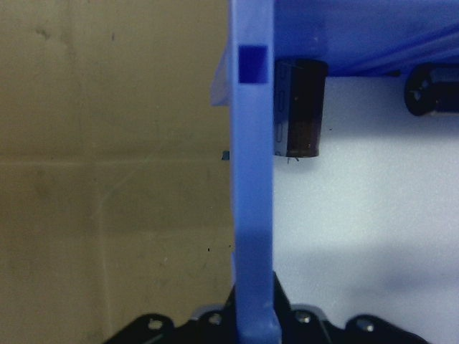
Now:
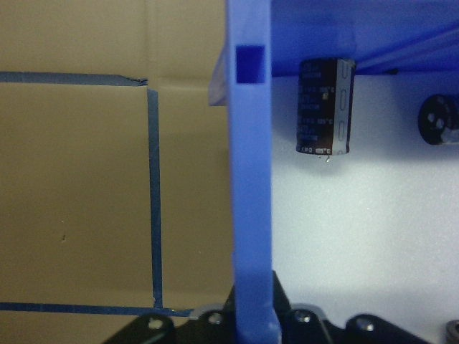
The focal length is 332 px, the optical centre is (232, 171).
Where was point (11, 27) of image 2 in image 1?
out of view
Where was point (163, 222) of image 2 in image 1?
out of view
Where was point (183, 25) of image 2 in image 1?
out of view
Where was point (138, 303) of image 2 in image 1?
out of view
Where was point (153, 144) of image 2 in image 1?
out of view
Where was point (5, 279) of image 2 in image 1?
out of view
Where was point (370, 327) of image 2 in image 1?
on the gripper
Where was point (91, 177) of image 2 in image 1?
out of view
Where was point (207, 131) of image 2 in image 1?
out of view
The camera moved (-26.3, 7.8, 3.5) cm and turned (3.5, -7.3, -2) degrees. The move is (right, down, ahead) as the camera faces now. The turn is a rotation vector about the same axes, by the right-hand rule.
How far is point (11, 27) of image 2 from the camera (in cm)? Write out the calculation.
Same point in image 1: out of view, so can't triangulate
Estimated depth ≈ 30.6 cm
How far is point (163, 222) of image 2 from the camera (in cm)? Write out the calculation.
Same point in image 1: out of view, so can't triangulate
Estimated depth ≈ 33.7 cm
